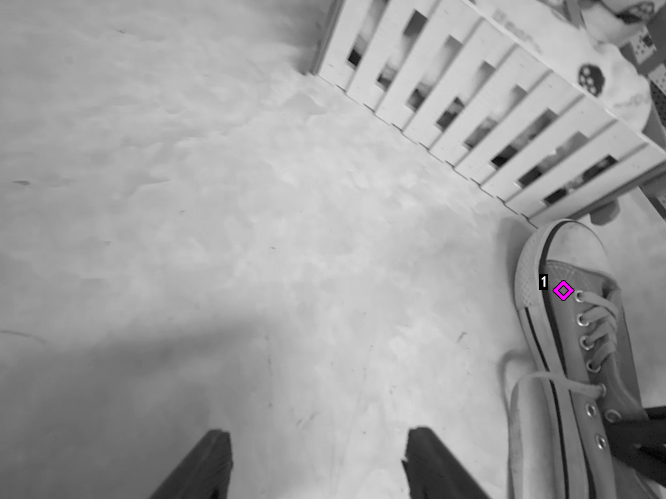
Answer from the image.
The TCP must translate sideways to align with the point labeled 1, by 19.1 cm to the right.
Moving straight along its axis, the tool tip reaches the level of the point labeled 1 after 14.5 cm.
